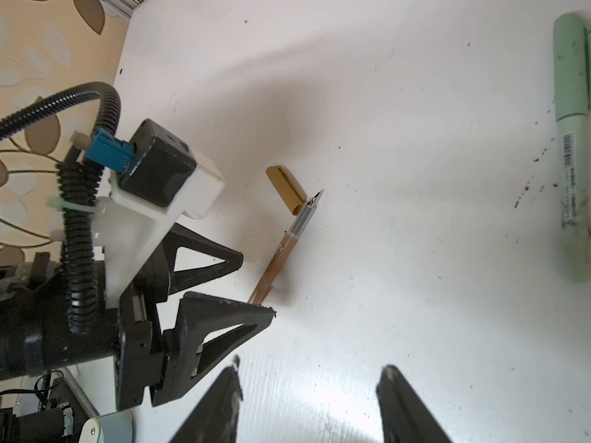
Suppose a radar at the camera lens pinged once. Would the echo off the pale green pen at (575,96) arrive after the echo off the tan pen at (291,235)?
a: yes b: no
b
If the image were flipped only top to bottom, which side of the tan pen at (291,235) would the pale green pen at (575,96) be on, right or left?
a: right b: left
a
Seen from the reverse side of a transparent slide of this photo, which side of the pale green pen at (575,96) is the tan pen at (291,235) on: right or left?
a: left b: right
b
